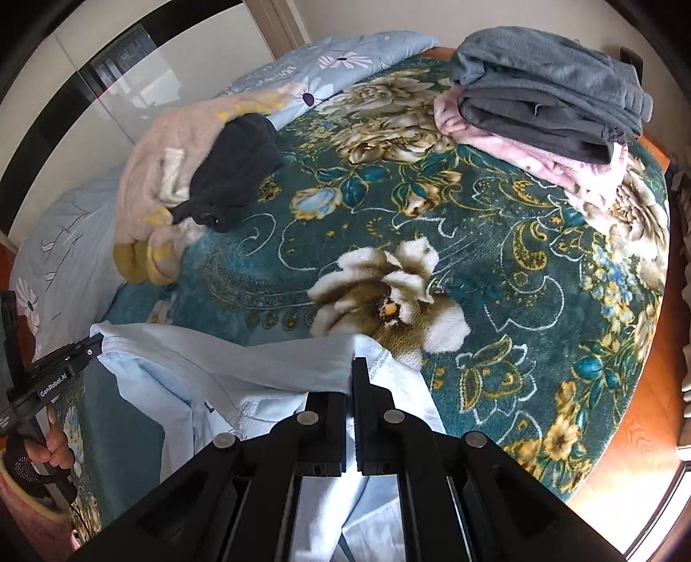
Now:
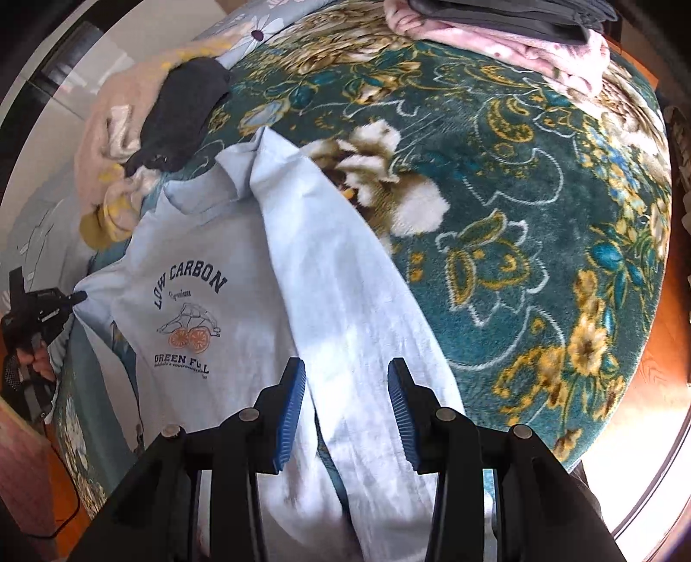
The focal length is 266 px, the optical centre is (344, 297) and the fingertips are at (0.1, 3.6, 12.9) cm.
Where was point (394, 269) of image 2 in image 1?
[421, 381]
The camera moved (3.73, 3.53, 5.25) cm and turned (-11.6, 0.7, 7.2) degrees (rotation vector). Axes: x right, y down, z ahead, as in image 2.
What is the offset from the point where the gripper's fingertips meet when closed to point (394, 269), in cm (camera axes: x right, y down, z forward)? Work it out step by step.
In image 1: (421, 381)
Lens distortion: too large to triangulate
Depth: about 16.4 cm
Right of the camera = (x - centre x) * depth / focal length = (394 - 344) * 16.4 / 266 = 3.1 cm
Down from the camera = (y - centre y) * depth / focal length = (269 - 297) * 16.4 / 266 = -1.7 cm
Offset = (right, down, depth) - fingertips = (3.1, -1.7, 16.4) - (0.1, 3.6, 12.9) = (3.0, -5.3, 3.5) cm
Between the fingers? no
